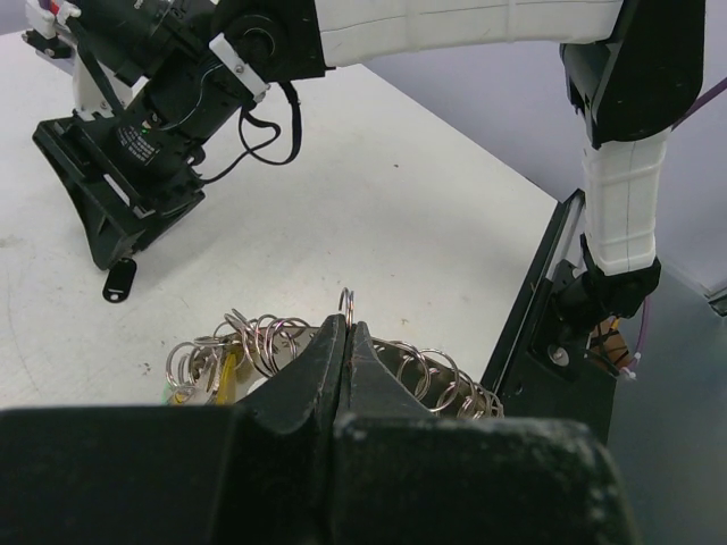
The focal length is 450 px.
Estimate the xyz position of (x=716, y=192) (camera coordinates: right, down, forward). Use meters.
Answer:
(0.550, -0.132, 0.683)

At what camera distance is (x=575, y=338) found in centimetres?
56.9

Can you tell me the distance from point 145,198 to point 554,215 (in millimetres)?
632

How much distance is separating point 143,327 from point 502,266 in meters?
0.452

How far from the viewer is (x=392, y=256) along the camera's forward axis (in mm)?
554

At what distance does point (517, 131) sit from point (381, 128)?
25.6 centimetres

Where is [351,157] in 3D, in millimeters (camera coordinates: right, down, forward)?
(-14, -171, 635)

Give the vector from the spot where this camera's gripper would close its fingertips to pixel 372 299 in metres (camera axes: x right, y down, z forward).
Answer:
(0.017, 0.007, 0.356)

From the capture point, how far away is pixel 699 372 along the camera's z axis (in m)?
0.633

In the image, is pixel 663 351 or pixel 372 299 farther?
pixel 663 351

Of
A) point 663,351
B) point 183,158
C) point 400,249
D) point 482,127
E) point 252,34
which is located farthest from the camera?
point 482,127

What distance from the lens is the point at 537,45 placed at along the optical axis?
27.03 inches

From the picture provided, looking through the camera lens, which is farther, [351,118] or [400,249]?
[351,118]

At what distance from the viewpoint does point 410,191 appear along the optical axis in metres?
0.638

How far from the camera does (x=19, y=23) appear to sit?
0.550m

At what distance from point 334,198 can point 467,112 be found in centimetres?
37.5

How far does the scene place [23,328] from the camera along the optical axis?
363 millimetres

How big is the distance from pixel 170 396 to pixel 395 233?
0.333 m

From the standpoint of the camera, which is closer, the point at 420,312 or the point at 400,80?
the point at 420,312

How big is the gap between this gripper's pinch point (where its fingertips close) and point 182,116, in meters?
0.236

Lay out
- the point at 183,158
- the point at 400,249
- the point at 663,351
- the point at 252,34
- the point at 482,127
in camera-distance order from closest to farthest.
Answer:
the point at 252,34 < the point at 183,158 < the point at 400,249 < the point at 663,351 < the point at 482,127

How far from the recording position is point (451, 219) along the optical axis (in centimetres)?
63.4

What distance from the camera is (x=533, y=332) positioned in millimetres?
561

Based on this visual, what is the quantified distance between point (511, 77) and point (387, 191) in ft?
1.046

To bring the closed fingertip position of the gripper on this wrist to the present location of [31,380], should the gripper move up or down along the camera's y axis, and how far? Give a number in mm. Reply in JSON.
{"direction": "down", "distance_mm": 63}

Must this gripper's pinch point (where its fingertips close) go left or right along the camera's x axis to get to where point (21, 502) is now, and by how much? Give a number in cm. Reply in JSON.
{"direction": "left", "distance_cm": 1.8}

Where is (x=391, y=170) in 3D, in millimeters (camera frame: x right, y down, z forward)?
(44, -155, 648)
